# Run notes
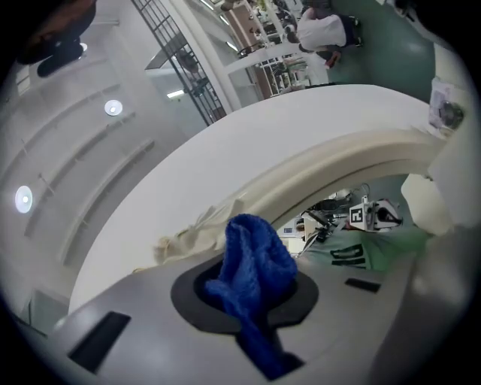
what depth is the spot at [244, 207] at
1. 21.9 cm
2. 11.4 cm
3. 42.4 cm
2
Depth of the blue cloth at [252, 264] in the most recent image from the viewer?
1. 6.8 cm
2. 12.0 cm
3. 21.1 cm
1
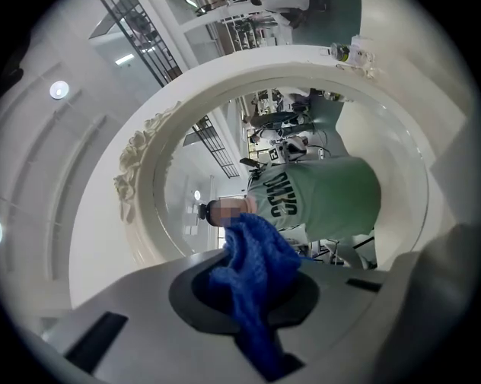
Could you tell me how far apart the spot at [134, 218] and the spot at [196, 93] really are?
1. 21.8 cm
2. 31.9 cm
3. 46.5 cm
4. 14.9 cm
2
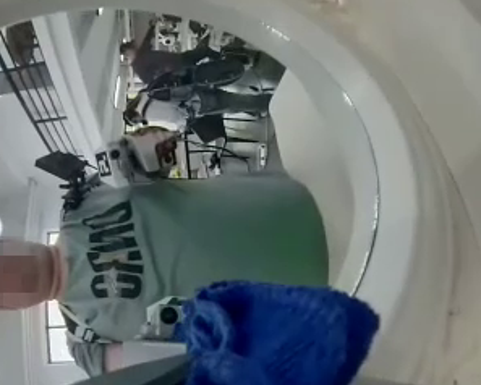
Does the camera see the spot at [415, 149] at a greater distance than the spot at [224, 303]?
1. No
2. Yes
2
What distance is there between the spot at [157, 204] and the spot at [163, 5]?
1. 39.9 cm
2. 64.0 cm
1
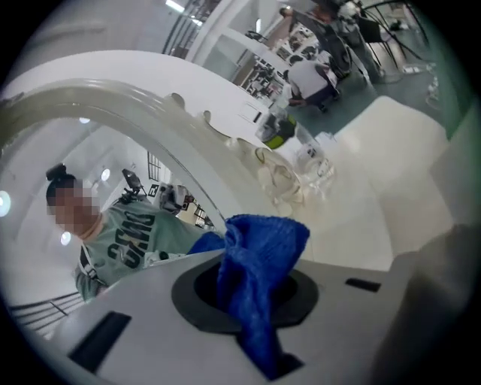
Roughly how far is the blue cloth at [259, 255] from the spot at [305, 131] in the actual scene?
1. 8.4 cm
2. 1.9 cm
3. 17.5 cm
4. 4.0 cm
3
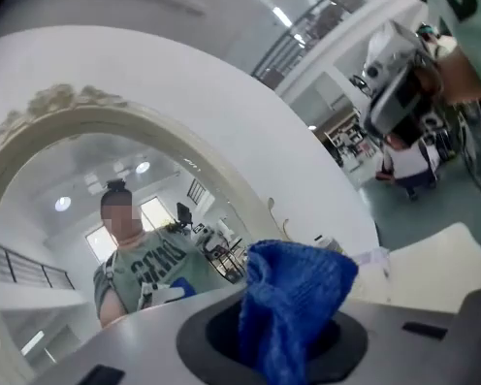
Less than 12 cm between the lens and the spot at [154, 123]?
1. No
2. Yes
1
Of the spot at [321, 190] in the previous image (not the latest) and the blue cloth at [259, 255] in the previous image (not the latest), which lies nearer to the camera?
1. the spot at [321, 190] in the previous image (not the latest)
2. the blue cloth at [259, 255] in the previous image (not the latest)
2
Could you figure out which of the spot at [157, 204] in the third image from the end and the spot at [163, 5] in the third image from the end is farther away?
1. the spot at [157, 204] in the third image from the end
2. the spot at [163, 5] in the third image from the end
1
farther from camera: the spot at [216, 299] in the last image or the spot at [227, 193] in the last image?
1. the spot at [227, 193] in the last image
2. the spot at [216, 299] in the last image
1
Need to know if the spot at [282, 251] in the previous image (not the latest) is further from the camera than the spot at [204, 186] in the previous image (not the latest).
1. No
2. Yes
1
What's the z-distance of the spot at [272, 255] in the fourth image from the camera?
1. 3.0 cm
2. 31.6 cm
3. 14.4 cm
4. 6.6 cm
4
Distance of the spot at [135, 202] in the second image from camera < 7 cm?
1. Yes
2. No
2
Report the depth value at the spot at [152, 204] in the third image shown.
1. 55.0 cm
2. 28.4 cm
1
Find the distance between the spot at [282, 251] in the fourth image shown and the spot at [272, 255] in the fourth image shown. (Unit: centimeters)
0.7 cm
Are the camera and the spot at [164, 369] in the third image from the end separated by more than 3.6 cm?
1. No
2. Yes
2
